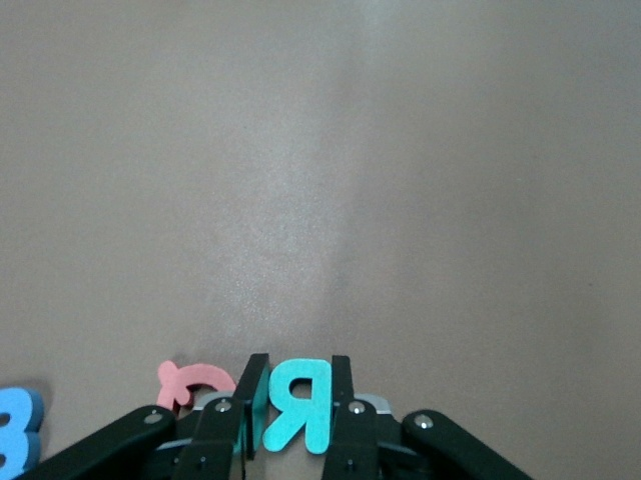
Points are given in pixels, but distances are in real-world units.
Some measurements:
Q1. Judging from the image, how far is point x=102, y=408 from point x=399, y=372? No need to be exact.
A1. about 5 inches

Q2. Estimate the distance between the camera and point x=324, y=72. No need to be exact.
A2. about 9 inches

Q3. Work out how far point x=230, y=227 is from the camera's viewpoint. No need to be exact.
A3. about 7 inches

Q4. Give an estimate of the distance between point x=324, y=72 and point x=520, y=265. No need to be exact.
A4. about 6 inches

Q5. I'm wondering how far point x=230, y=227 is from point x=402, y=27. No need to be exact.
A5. about 7 inches

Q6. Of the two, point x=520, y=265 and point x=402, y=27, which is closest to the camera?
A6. point x=520, y=265

